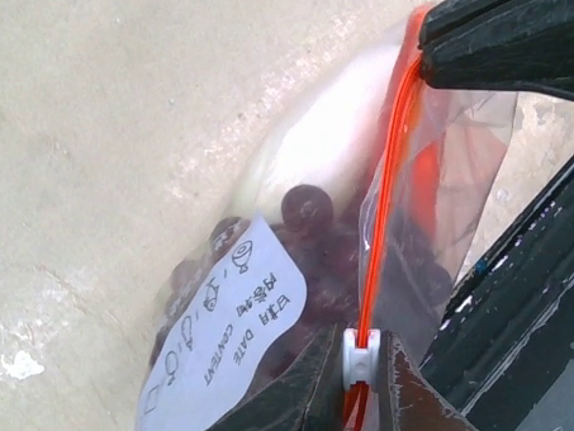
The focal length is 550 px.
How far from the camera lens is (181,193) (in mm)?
386

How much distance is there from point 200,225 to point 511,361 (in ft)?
0.87

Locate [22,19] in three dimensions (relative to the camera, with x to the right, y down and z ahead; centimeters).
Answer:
(-15.6, -11.8, 37.2)

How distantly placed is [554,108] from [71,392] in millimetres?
419

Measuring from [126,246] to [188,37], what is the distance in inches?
5.66

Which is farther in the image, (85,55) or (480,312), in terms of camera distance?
(480,312)

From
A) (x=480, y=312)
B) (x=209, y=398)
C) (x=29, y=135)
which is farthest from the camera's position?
(x=480, y=312)

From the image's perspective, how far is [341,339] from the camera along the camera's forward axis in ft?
0.42

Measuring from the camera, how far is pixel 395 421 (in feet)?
0.27

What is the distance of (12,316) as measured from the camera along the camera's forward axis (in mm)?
368

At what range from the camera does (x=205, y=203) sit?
0.39m

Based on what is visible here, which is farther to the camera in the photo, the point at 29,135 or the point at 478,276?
the point at 478,276

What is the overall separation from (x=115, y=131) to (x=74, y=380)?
6.37 inches

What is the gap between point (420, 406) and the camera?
3.38 inches

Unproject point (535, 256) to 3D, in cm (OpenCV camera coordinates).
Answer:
(20.6, 3.4, 42.5)

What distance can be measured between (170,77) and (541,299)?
0.33 meters

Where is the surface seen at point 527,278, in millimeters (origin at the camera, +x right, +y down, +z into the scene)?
(198, 51, 424)

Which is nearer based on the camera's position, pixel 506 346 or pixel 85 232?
pixel 85 232

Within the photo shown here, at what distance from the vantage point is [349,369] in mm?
107

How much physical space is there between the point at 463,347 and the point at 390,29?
0.25m

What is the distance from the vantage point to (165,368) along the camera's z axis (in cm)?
19.0

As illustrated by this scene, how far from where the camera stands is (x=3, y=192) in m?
0.37

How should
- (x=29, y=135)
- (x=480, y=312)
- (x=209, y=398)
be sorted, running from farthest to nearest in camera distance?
1. (x=480, y=312)
2. (x=29, y=135)
3. (x=209, y=398)
